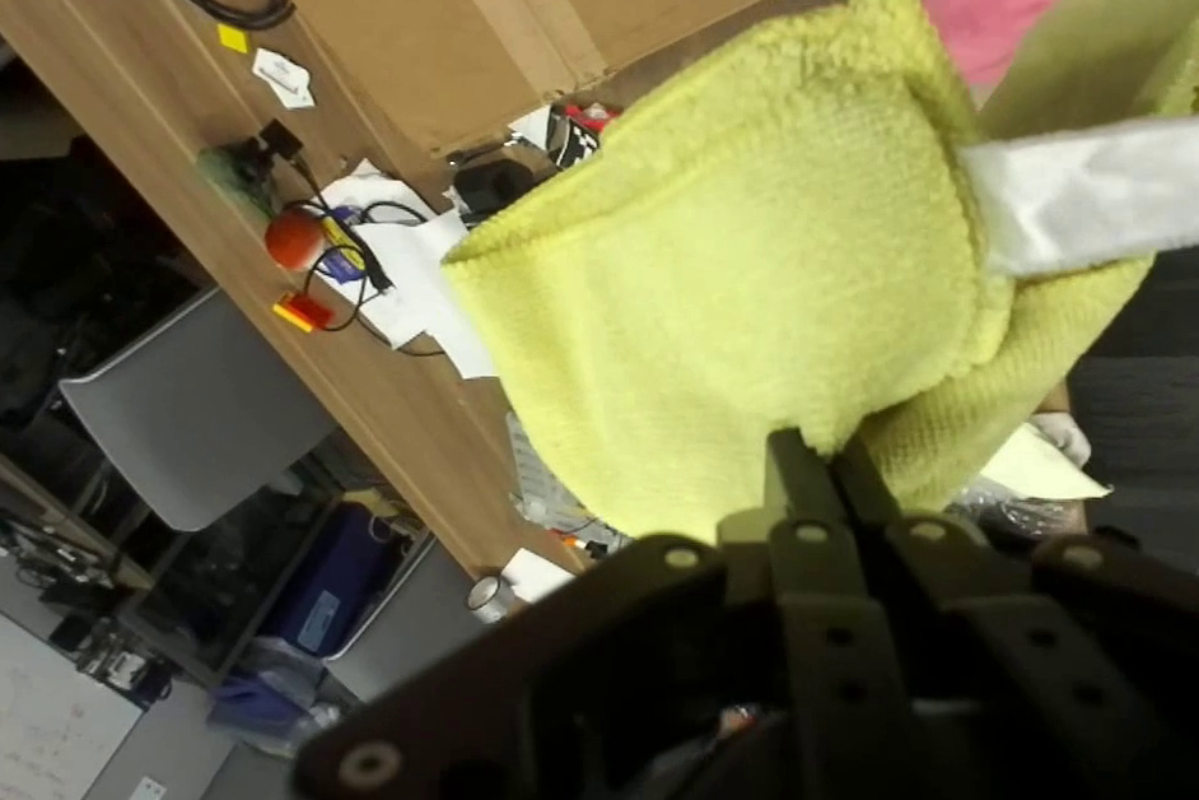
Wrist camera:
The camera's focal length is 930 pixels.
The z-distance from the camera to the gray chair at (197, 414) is 1.609 m.
